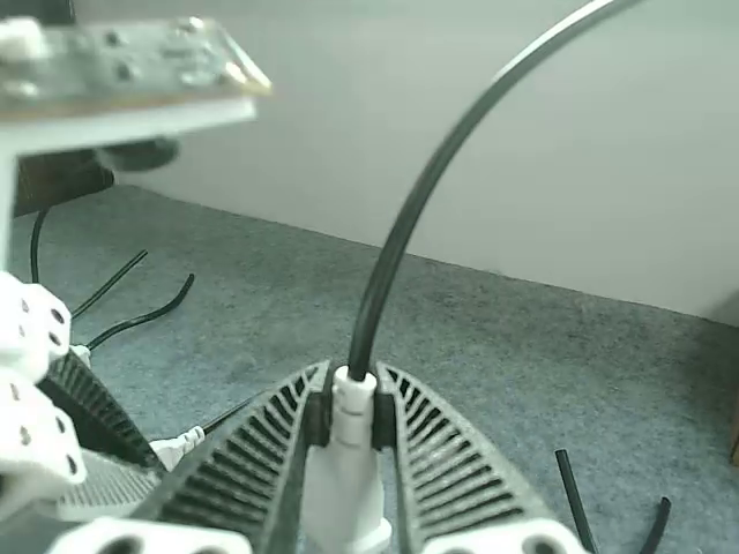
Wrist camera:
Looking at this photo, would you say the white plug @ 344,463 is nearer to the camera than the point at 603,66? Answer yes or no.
yes
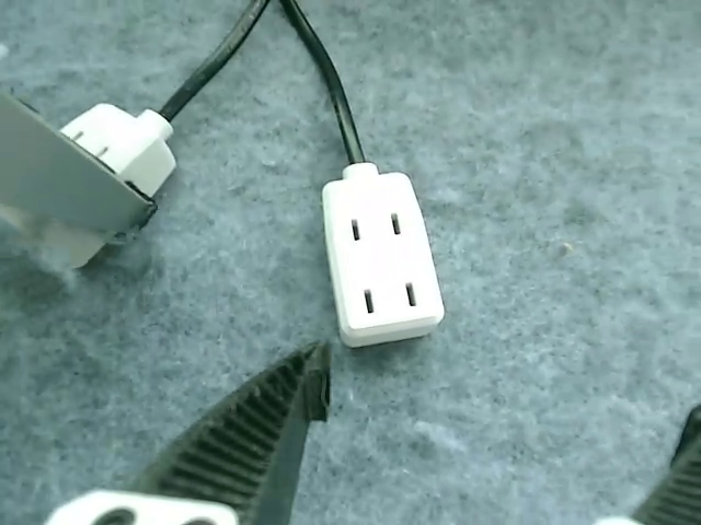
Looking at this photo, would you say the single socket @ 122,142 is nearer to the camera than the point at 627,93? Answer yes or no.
yes
